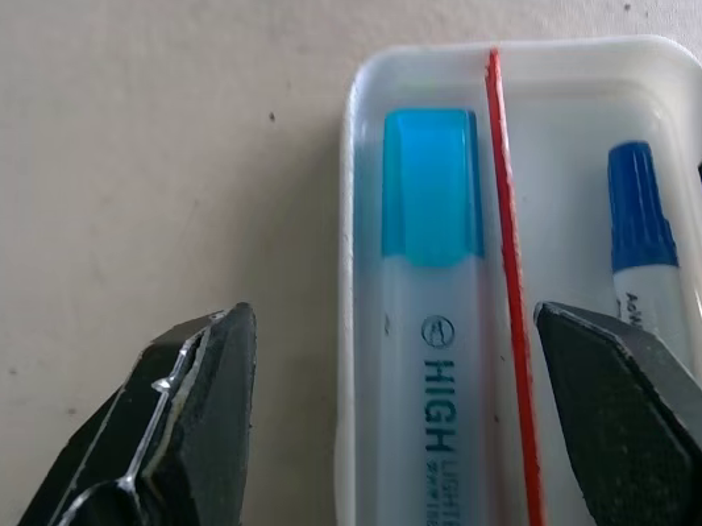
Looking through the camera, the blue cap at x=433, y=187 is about 12 cm away.
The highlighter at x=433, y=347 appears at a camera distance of 11 cm.
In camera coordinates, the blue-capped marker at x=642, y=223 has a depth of 12 cm.
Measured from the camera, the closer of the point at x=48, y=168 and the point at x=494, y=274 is the point at x=494, y=274.
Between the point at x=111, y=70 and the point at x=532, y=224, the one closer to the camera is the point at x=532, y=224.
